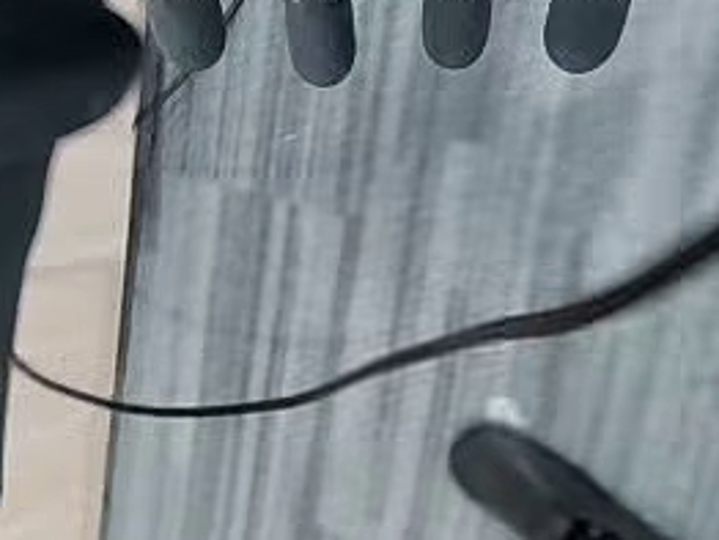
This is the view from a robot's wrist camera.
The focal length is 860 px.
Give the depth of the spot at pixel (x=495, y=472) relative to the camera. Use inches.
Roughly 24 inches from the viewpoint.
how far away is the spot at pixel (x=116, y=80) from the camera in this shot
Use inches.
Maybe 3 inches.
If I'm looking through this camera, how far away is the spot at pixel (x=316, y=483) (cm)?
Its depth is about 72 centimeters.
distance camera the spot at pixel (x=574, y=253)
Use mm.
Close to 611 millimeters.
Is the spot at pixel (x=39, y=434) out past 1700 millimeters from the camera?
No
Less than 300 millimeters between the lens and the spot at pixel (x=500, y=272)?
No
